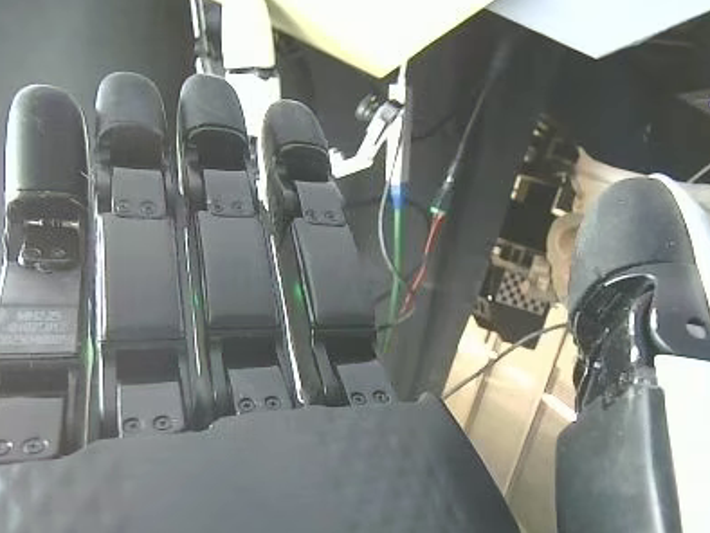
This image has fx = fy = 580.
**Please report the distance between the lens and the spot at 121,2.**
615 mm

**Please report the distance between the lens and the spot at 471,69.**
881 mm

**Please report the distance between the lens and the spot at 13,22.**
568 mm

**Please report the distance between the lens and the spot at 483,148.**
938 mm

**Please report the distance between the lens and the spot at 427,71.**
839 mm

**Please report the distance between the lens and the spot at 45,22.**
583 mm

